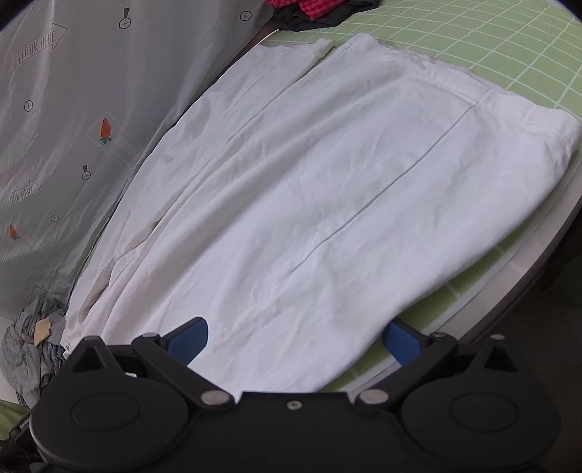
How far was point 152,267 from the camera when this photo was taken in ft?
0.932

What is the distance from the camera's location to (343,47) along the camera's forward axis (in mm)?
271

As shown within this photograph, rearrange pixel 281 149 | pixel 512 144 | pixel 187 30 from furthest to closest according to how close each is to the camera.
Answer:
pixel 187 30 → pixel 281 149 → pixel 512 144

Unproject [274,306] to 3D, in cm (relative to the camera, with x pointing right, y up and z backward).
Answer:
(-1.6, -3.9, -19.2)

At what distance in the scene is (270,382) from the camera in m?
0.170

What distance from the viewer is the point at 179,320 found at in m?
0.253

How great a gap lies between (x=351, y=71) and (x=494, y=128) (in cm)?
17.6

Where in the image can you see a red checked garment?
(312, 7)

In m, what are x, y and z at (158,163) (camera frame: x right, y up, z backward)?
(-0.241, 0.155, -0.408)

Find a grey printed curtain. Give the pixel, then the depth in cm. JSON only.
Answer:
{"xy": [91, 108], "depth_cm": 41.0}

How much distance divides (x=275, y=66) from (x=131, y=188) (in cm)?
42.0

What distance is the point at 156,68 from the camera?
0.434 m

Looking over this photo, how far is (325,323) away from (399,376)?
105mm

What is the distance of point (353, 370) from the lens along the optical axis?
0.147 metres

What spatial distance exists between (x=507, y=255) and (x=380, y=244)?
0.081 m

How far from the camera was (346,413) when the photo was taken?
49mm

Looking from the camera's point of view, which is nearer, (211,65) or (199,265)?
(199,265)

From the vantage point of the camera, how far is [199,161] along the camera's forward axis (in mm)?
346

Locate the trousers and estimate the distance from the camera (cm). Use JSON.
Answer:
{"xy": [309, 203], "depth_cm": 21.1}

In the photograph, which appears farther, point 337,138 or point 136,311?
point 136,311
